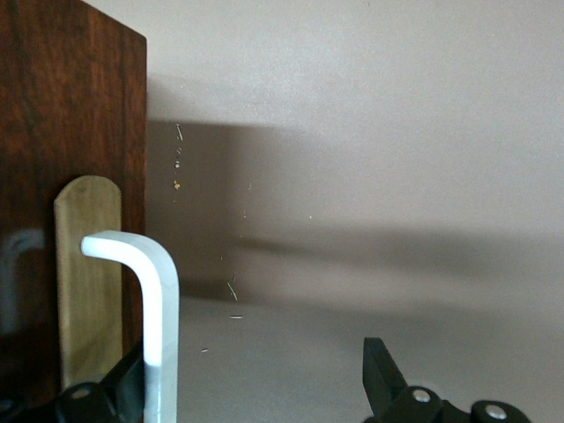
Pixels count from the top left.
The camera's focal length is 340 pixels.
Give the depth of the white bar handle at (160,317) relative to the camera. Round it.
It's 0.12 meters away.
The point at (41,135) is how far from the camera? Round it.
Close to 0.12 meters.
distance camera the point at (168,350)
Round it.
Roughly 0.13 meters from the viewpoint.
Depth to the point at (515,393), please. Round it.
Around 0.26 meters.
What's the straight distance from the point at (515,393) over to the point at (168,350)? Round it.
Just about 0.27 meters.
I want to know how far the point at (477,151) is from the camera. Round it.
It's 0.24 meters away.
